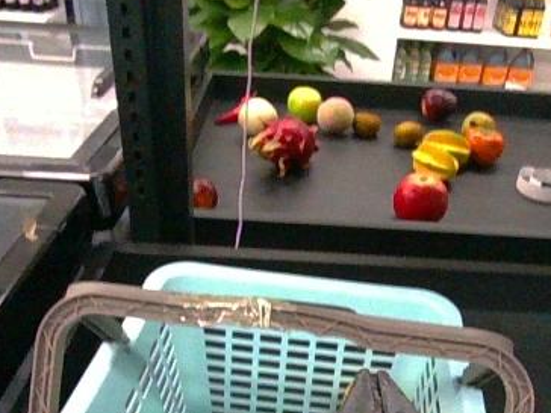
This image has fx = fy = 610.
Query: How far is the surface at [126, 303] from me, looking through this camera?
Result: about 13.5in
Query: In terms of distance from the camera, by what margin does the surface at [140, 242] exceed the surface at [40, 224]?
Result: about 5.3in
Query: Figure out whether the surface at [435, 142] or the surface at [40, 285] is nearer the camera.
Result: the surface at [40, 285]
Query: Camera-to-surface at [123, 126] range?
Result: about 30.6in
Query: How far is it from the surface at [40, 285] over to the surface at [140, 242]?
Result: about 7.9in
